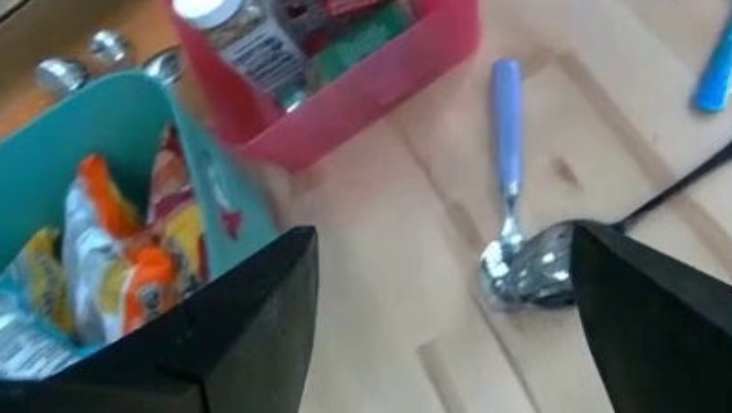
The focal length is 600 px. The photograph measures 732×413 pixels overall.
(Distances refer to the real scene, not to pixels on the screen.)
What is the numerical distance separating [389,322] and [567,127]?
0.524 ft

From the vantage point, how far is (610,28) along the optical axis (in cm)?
36.5

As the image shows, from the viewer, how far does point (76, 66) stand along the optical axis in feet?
1.724

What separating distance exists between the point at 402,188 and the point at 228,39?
0.146 m

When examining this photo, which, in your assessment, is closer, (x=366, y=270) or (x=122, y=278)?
(x=122, y=278)

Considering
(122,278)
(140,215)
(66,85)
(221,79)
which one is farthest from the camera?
(66,85)

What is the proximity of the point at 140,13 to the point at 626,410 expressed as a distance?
547 millimetres

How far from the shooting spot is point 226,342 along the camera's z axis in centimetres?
6.9

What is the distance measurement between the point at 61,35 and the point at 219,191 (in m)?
0.321

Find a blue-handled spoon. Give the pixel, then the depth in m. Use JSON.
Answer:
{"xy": [505, 160], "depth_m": 0.359}

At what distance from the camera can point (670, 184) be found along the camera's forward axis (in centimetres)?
32.4

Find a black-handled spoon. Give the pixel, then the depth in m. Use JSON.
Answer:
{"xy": [698, 169], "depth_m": 0.318}

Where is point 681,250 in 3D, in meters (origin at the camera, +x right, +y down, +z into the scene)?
(0.168, 0.024, 0.312)

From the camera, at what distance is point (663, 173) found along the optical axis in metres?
0.327

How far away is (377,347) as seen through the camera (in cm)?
36.5

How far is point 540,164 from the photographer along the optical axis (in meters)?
0.358

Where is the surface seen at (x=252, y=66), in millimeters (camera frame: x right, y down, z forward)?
(-76, -94, 402)

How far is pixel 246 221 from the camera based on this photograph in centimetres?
35.1

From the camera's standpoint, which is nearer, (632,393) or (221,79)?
(632,393)
